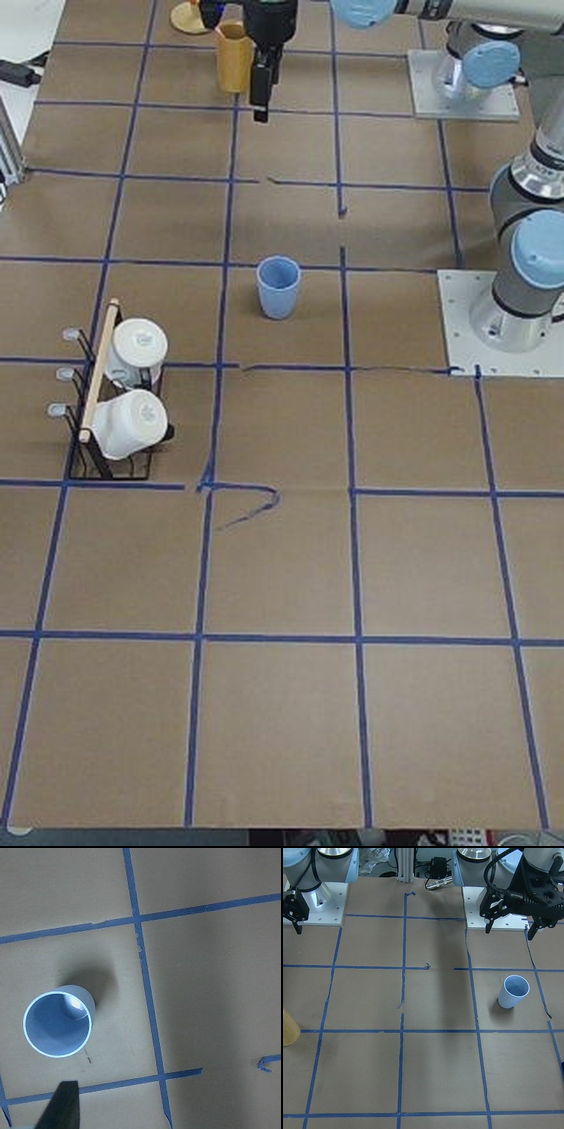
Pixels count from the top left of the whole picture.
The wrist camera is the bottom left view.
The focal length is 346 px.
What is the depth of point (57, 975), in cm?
49.9
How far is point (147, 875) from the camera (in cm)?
48.6
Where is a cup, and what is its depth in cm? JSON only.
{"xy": [58, 1023], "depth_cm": 48.8}
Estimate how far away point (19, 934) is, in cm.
48.9
